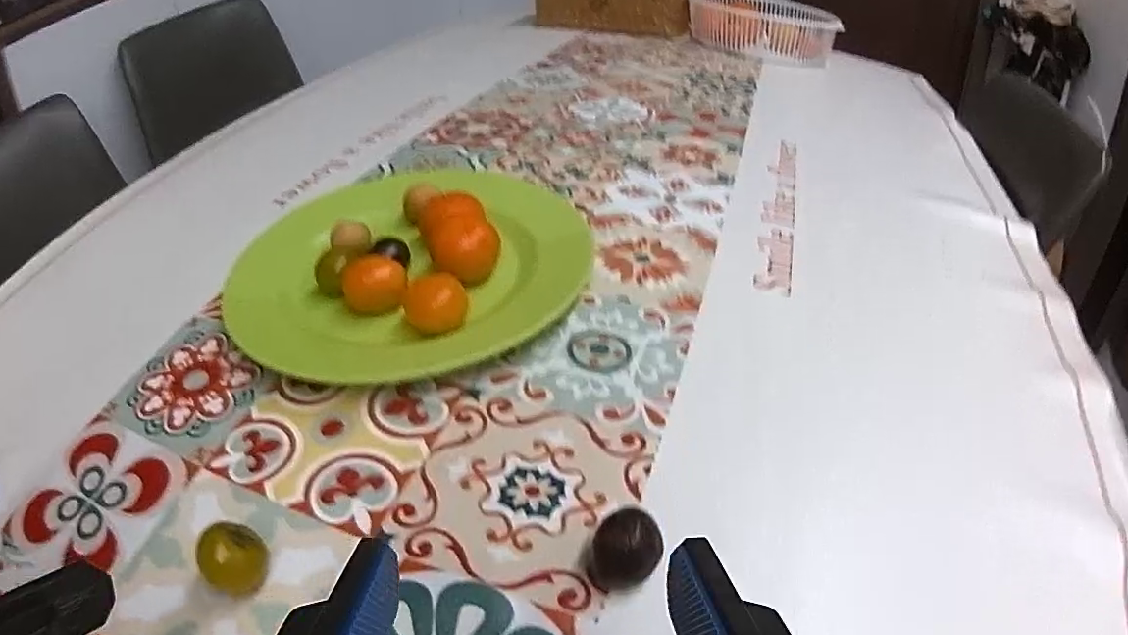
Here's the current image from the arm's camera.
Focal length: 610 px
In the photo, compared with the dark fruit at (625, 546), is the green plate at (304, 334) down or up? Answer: up
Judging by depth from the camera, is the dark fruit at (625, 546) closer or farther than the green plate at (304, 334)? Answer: closer
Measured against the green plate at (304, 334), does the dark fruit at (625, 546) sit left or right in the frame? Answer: right
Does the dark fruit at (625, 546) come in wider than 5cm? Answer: no
